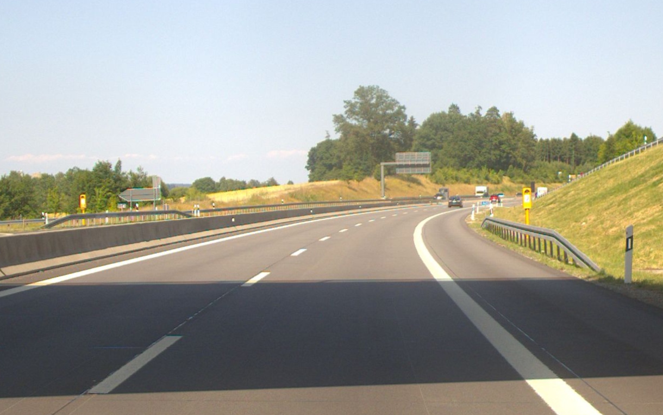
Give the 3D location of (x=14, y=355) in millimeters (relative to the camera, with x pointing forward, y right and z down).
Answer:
(17945, -3043, 1416)

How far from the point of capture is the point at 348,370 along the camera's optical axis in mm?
16663

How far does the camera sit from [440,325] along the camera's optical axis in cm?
2252

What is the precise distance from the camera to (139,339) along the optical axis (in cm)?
1983

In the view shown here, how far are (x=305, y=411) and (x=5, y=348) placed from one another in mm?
6216

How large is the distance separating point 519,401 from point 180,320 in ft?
31.0

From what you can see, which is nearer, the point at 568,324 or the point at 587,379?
the point at 587,379

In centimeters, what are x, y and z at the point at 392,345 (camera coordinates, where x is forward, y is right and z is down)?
(1940, 63, 142)

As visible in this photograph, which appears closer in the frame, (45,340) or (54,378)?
(54,378)

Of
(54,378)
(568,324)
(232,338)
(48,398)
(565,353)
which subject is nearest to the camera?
(48,398)

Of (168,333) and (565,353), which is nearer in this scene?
(565,353)

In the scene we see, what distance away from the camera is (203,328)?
21.7 meters

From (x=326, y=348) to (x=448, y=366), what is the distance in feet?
7.41

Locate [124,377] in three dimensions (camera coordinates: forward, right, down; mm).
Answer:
(15653, -1739, 1413)

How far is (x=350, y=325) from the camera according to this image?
22.3 metres

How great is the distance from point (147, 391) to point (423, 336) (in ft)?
21.1

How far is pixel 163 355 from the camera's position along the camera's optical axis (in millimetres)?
18022

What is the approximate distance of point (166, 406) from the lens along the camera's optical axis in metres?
13.7

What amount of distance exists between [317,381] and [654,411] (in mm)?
3256

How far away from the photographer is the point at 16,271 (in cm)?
3421

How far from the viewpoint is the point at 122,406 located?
13661mm

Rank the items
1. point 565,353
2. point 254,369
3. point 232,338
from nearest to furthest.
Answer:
point 254,369, point 565,353, point 232,338

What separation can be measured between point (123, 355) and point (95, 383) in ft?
8.17
